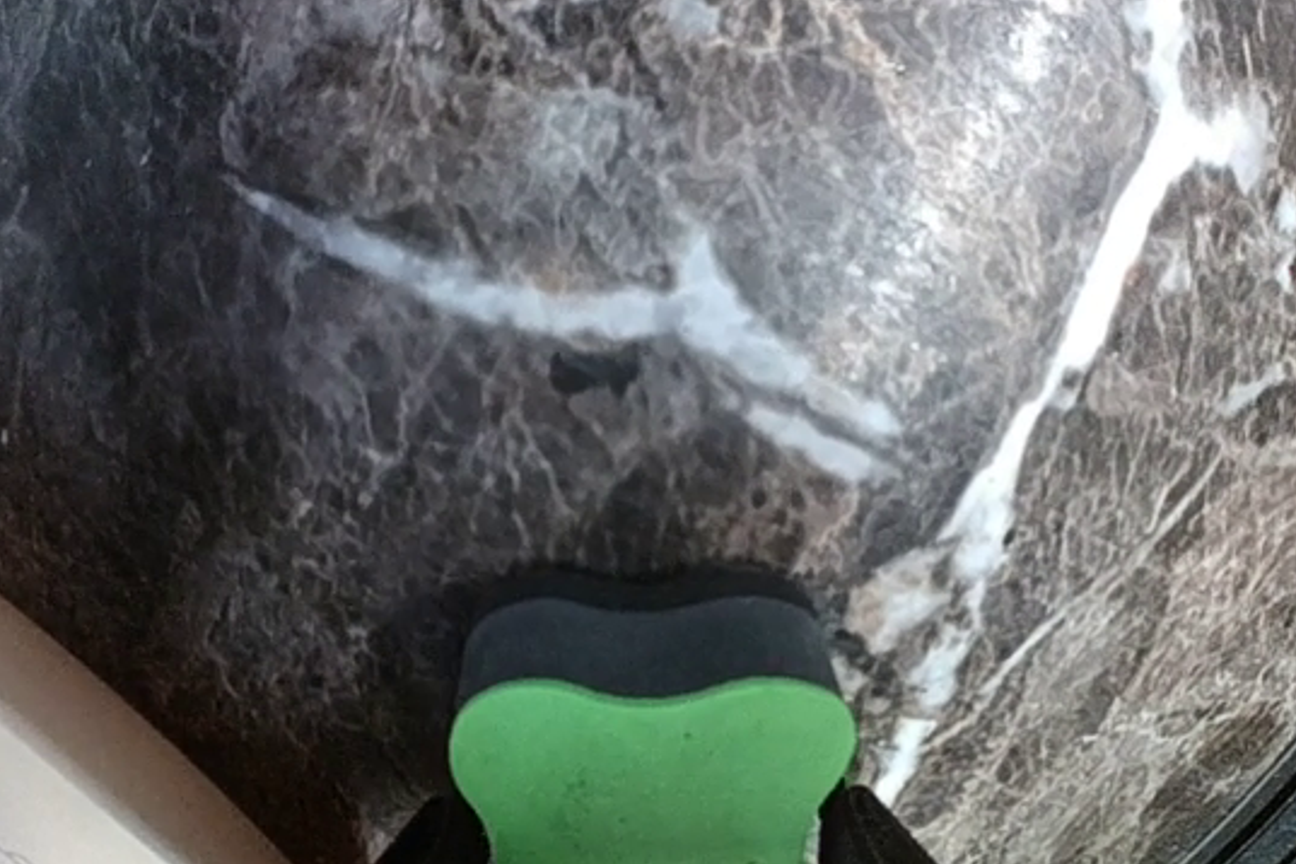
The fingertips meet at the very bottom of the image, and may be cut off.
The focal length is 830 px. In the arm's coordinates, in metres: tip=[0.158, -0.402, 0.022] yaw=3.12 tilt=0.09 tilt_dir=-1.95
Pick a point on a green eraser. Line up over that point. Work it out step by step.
Green eraser: pixel (652, 790)
Going straight down, the gripper lands at: (650, 831)
Gap right in the image: about 0.000 m
Gap up in the image: about 0.020 m
Image right, in the arm's axes = (cos(yaw), sin(yaw)) = (cos(3.12), sin(3.12)) = (-1.000, 0.022)
Image up, in the arm's axes = (-sin(yaw), cos(yaw)) = (-0.022, -1.000)
Move = gap right * image right + gap up * image up = 0.000 * (-1.000, 0.022) + 0.020 * (-0.022, -1.000) = (0.000, -0.020) m
Target = tip + move = (0.158, -0.402) + (0.000, -0.020) = (0.158, -0.422) m
Distance to move = sqrt(0.000^2 + (-0.020)^2) = 0.02000 m
Lined up before moving (within 0.02 m)? 0.02000 >= 0.02, so no
